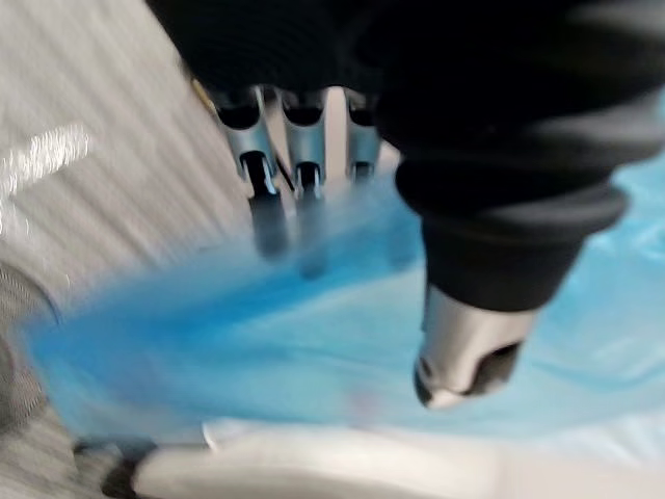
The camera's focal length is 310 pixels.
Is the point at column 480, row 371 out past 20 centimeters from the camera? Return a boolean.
False
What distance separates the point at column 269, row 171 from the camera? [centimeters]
13.0
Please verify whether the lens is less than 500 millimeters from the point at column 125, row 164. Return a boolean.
False
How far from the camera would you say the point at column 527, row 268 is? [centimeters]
6.5
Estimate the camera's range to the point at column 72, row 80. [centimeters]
74.6
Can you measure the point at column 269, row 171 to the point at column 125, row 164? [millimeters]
901
